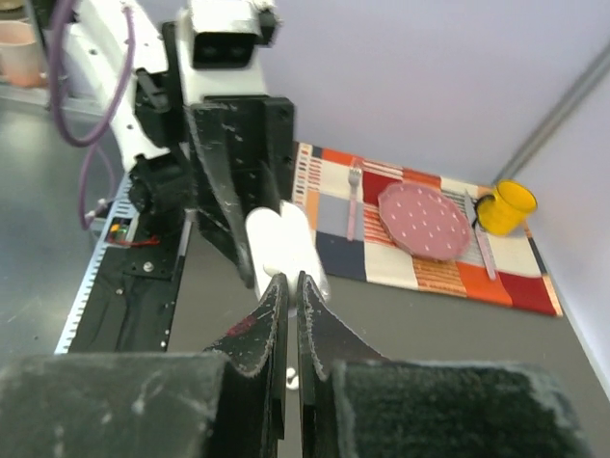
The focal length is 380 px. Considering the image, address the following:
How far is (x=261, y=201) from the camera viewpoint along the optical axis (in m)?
0.297

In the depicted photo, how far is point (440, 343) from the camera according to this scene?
23.69 inches

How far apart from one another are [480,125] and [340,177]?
0.341 m

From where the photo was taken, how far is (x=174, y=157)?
50.9 cm

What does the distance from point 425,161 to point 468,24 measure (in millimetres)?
313

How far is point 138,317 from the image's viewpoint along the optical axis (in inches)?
20.06

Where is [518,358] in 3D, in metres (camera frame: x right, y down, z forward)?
(0.353, 0.213, 0.616)

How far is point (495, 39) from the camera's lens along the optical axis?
0.691 meters

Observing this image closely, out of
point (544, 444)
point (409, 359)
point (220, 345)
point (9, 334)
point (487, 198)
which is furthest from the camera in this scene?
point (487, 198)

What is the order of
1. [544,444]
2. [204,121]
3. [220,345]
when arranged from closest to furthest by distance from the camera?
[544,444]
[220,345]
[204,121]

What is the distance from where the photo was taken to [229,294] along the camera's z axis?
0.569 meters

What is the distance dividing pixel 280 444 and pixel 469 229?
2.559 feet

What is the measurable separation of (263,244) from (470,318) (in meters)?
0.540

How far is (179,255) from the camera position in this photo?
58.6cm

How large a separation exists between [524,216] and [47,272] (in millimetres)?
829

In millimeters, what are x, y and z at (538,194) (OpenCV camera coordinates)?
(534, -79, 859)

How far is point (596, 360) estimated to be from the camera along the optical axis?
656 millimetres

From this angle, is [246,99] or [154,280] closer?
[246,99]

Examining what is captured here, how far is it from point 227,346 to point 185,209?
1.824 ft

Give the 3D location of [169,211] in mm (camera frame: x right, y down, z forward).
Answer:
(-197, -25, 546)

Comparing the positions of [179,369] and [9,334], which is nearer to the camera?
[179,369]

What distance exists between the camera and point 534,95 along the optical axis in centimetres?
78.2

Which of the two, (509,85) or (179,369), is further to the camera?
(509,85)
